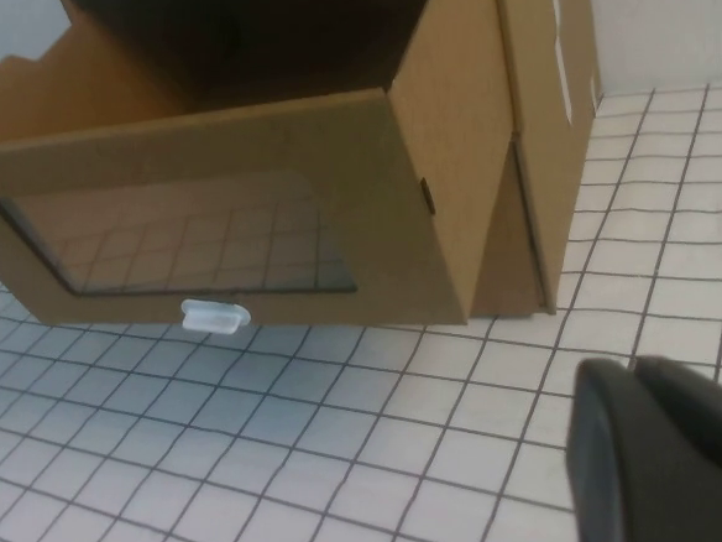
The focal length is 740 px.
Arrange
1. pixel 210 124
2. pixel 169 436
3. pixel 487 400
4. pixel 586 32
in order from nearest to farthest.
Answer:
1. pixel 210 124
2. pixel 487 400
3. pixel 169 436
4. pixel 586 32

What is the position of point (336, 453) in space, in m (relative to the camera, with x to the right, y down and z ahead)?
(-0.015, 0.115, 0.472)

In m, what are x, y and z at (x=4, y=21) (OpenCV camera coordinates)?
(-0.416, -0.291, 0.867)

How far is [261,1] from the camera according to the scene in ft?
1.841

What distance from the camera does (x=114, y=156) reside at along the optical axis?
0.320 m

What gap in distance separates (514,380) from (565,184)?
6.63 inches

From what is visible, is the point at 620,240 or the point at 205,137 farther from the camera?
the point at 620,240

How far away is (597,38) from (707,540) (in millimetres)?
715

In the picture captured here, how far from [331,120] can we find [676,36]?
1.745 ft

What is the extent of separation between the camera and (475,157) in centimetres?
35.7

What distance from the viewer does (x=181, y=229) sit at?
13.96 inches

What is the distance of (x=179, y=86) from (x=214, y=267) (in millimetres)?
260

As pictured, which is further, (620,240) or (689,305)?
(620,240)

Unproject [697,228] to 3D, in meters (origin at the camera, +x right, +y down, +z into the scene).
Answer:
(0.240, -0.031, 0.545)

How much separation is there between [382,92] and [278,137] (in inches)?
1.87

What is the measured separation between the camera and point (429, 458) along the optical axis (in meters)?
0.448

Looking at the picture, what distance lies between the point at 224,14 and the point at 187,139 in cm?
31.2

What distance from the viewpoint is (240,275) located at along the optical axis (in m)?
0.366

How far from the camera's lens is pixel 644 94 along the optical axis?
722 millimetres

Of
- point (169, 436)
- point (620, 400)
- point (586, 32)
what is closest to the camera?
point (620, 400)

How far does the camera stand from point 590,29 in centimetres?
67.5

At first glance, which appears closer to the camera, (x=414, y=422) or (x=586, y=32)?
(x=414, y=422)

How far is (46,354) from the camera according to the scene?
0.673 meters
